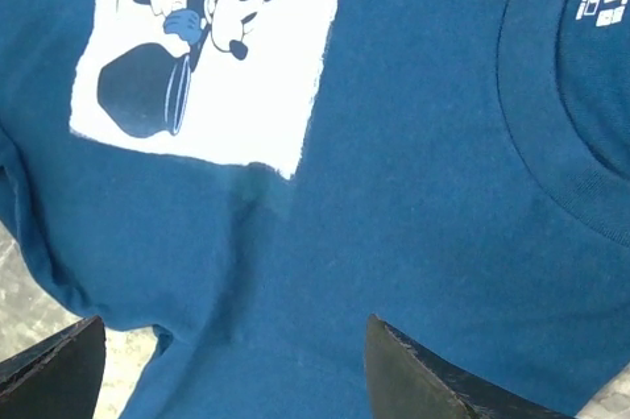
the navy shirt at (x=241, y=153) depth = 0.29 m.
